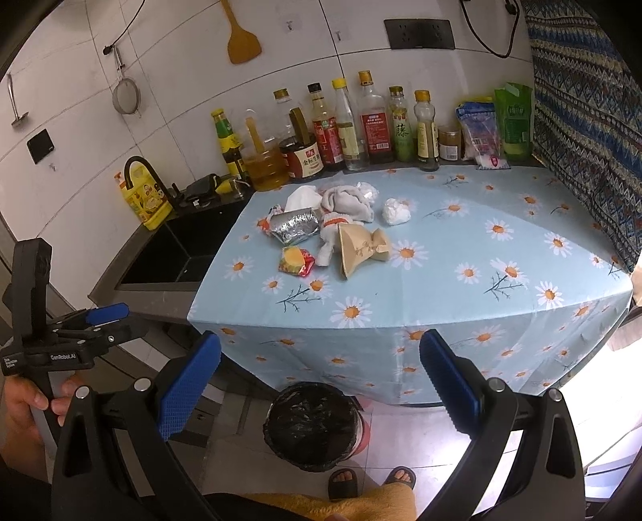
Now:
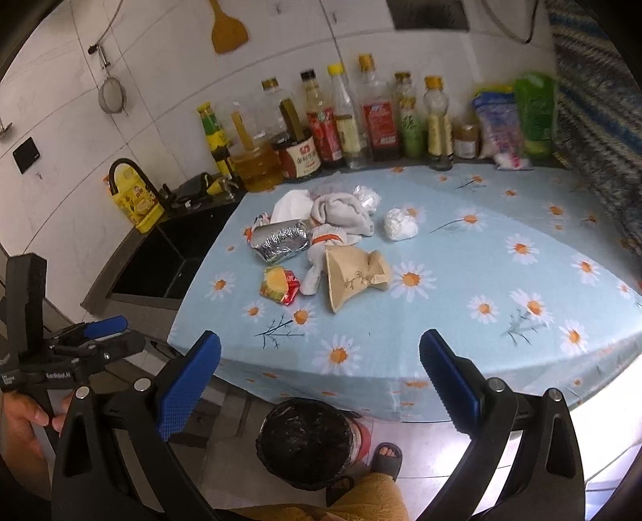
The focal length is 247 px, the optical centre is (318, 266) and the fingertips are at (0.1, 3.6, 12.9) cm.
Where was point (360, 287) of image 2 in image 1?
[367, 254]
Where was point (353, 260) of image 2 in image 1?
[360, 235]
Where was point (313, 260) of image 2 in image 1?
[326, 238]
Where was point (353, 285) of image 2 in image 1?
[362, 252]
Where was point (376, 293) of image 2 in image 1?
[379, 264]
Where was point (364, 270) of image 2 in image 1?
[369, 242]
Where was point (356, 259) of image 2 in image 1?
[363, 234]
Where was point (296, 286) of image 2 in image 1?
[312, 260]
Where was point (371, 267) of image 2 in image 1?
[375, 241]
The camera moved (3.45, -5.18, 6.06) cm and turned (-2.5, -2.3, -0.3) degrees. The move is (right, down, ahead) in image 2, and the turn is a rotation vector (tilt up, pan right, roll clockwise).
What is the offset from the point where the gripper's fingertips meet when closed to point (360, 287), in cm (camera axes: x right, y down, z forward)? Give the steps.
Same point in image 1: (367, 254)
Lens distortion: small
Without the rotation = (367, 254) rotated by (2.5, 2.3, 0.3) degrees = (378, 243)
Disparity in y = 243 - 287 = -44 px
Pixels from centre = 243 - 266 = -23 px
Depth = (focal length · move down - pixels from centre · move ahead) / disparity = (247 · (-5.18) - (-23) · 6.06) / (-44) = (-1279.46 - (-139.38)) / (-44) = -1140.08 / (-44) = 25.9 cm
Right of the camera = (x - centre x) · depth / focal length = (360 - 318) · 25.9 / 247 = 4.4 cm
Down from the camera = (y - centre y) · depth / focal length = (287 - 266) · 25.9 / 247 = 2.2 cm
Offset = (right, down, depth) - fingertips = (4.4, 2.2, 25.9) - (0.1, 3.6, 12.9) = (4.3, -1.4, 13.0) cm
Is that point where the fingertips would close? no
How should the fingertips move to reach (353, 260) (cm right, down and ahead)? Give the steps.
Same point in image 1: (360, 235)
Lens distortion: small
Without the rotation = (360, 235) rotated by (2.5, 2.3, 0.3) degrees = (371, 224)
Disparity in y = 224 - 260 = -36 px
Pixels from centre = 224 - 266 = -42 px
Depth = (focal length · move down - pixels from centre · move ahead) / disparity = (247 · (-5.18) - (-42) · 6.06) / (-36) = (-1279.46 - (-254.52)) / (-36) = -1024.94 / (-36) = 28.5 cm
Right of the camera = (x - centre x) · depth / focal length = (353 - 318) · 28.5 / 247 = 4.0 cm
Down from the camera = (y - centre y) · depth / focal length = (260 - 266) · 28.5 / 247 = -0.7 cm
Offset = (right, down, depth) - fingertips = (4.0, -0.7, 28.5) - (0.1, 3.6, 12.9) = (3.9, -4.3, 15.6) cm
Is that point where the fingertips would close? no
